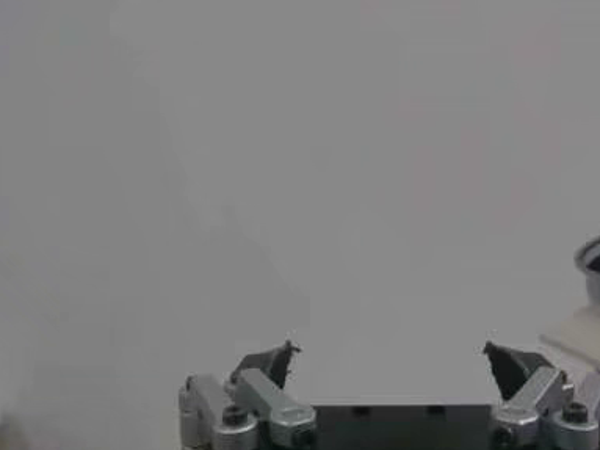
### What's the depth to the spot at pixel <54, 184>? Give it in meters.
0.634 meters

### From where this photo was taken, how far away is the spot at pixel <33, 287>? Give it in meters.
0.646 meters

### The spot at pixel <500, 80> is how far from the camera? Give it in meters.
0.596 meters

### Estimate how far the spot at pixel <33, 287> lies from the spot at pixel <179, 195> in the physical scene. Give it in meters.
0.205 meters

